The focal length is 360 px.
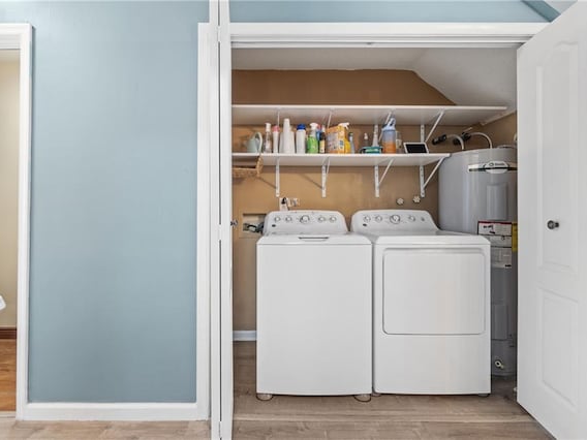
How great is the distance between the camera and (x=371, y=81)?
9.46ft

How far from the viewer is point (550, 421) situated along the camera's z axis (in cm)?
165

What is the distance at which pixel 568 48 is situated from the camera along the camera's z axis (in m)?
1.53

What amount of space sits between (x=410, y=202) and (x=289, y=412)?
1.81 metres

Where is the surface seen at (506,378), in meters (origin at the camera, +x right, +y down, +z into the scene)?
(1.31, 0.97, 2.29)

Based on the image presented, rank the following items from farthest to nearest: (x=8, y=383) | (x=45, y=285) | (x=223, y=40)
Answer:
(x=8, y=383) → (x=45, y=285) → (x=223, y=40)

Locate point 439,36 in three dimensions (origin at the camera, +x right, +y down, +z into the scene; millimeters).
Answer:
(691, -870, 1757)

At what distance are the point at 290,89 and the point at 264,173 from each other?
69cm

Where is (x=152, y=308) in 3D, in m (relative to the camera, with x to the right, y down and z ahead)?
(-0.68, 0.43, 1.74)

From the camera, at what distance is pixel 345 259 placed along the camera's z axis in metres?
1.95

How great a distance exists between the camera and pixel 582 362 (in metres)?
1.47

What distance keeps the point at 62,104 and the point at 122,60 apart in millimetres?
357

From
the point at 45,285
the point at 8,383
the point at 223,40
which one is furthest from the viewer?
the point at 8,383

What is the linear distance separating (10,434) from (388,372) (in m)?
1.84

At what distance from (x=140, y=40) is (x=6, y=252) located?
227cm

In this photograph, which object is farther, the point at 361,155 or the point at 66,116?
the point at 361,155

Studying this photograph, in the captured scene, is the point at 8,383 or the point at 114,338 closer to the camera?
the point at 114,338

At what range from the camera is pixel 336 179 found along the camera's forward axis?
2.90m

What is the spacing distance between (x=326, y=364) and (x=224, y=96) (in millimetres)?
1422

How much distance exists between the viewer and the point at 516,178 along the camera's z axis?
7.79 feet

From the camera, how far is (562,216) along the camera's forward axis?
5.15 ft

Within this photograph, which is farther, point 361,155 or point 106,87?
point 361,155

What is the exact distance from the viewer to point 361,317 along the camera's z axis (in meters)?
1.95
